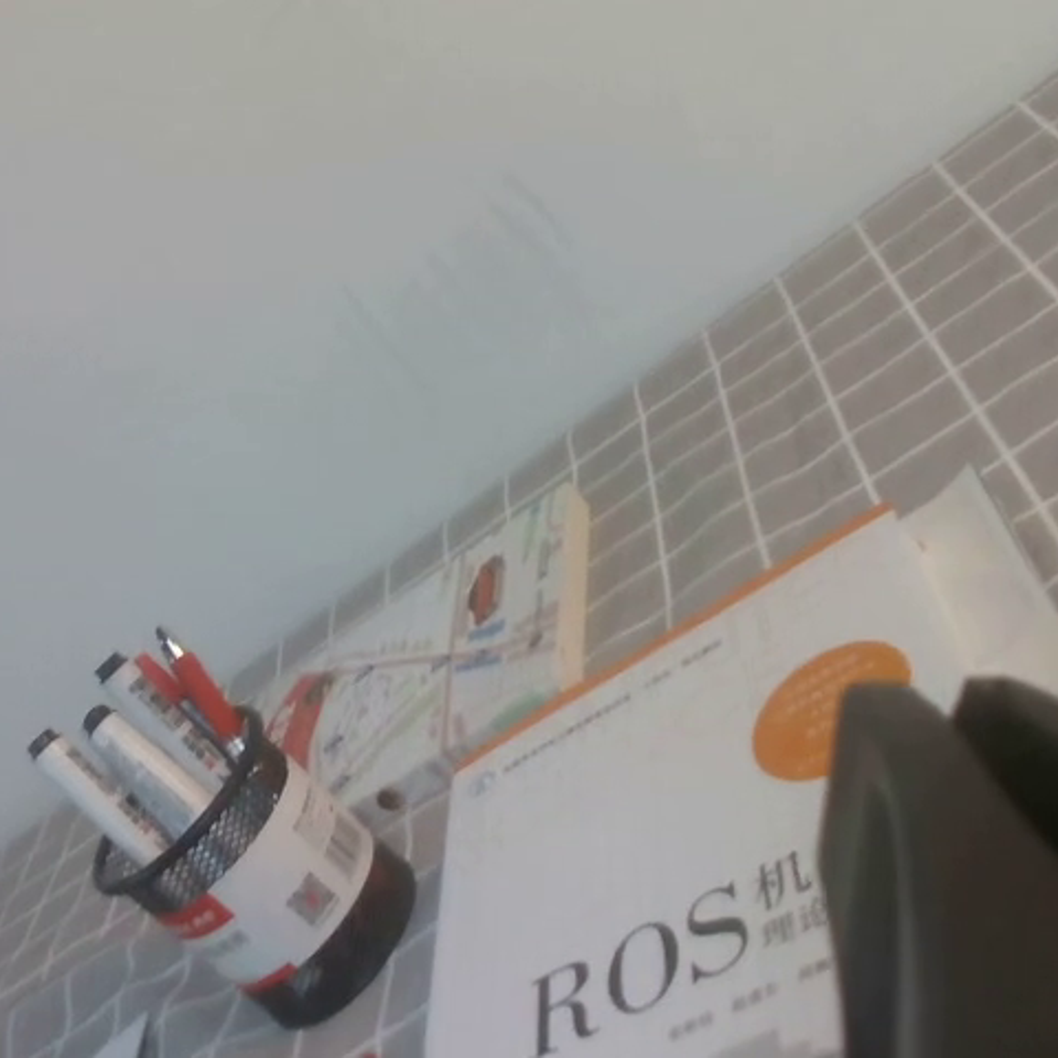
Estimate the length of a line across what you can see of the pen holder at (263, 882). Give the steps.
Physical size ≈ 9.6 cm
Edge pixels: (196, 819), (365, 984)
Size in the image = √((365 - 196)² + (984 - 819)²) = 236 px
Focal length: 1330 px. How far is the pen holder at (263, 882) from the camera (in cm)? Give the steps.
Depth = focal length × physical size / size in the image = 1330 × 9.6 / 236 = 54.1 cm
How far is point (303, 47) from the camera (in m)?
0.72
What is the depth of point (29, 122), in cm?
75.0
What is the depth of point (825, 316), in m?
0.67
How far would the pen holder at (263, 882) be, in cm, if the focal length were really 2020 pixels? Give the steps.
Depth = focal length × physical size / size in the image = 2020 × 9.6 / 236 = 82.2 cm
